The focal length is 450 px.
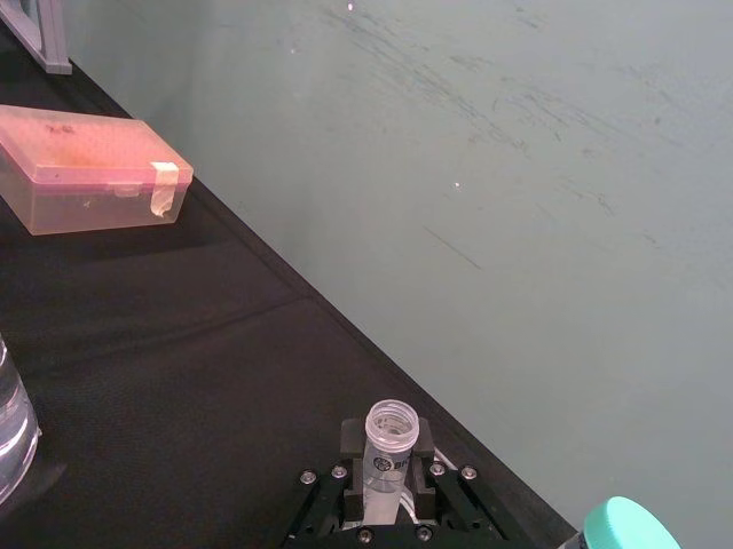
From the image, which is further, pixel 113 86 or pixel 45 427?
pixel 113 86

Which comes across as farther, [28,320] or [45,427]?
[28,320]

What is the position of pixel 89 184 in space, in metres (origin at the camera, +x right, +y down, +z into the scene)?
(-0.188, -0.062, 0.306)

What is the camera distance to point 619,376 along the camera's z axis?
60.4 centimetres

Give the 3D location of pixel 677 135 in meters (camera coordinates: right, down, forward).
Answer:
(0.357, -0.160, 0.511)

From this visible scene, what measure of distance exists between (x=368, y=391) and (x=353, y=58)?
57.2 cm

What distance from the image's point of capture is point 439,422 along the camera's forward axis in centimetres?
35.4

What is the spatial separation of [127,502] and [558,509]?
69.4 cm

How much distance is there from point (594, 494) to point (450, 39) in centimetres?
69.6

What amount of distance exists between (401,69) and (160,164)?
454 millimetres

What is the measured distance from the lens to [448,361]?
0.75 m

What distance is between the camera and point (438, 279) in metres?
0.72

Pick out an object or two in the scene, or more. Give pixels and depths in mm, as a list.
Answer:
- test tube [389, 437]: 144 mm

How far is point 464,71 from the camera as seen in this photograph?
0.63 m

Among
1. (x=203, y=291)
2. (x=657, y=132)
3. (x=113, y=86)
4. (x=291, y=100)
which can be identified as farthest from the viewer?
(x=113, y=86)

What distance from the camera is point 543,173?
60.3 cm

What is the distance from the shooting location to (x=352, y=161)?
75.9 cm

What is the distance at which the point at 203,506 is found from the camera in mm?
227
